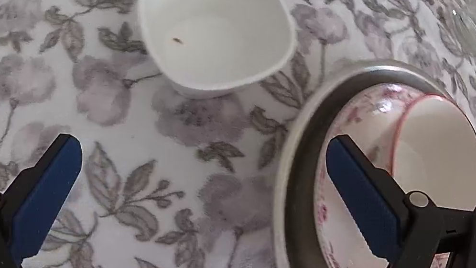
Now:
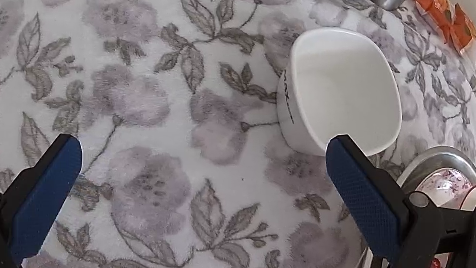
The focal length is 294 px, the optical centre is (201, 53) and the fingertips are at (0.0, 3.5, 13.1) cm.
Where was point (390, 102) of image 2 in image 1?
[277, 23]
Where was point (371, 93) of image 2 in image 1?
[258, 19]
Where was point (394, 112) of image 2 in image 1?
[282, 31]
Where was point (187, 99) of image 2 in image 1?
[69, 69]
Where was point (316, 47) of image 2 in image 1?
out of view
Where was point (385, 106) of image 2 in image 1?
[273, 28]
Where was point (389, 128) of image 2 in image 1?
[280, 50]
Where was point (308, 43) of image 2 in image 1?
out of view
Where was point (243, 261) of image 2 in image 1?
[151, 224]
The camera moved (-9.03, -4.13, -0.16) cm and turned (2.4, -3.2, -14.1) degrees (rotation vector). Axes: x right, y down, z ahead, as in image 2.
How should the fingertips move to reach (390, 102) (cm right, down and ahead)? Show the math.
In image 1: (277, 23)
Lens distortion: too large to triangulate
Estimated depth ≈ 21.7 cm
Right of the camera ≈ 16.5 cm
Down from the camera ≈ 4.3 cm
From the fingertips = (right, down, depth) - fingertips = (16.5, 4.3, 21.7) - (0.0, 3.5, 13.1) = (16.5, 0.8, 8.6) cm
Would closing now pinch that exact spot? no
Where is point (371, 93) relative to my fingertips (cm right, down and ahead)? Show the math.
In image 1: (258, 19)
Lens distortion: too large to triangulate
Estimated depth ≈ 23.8 cm
Right of the camera ≈ 15.7 cm
Down from the camera ≈ 3.7 cm
From the fingertips = (right, down, depth) - fingertips = (15.7, 3.7, 23.8) - (0.0, 3.5, 13.1) = (15.7, 0.2, 10.7) cm
Would closing now pinch that exact spot? no
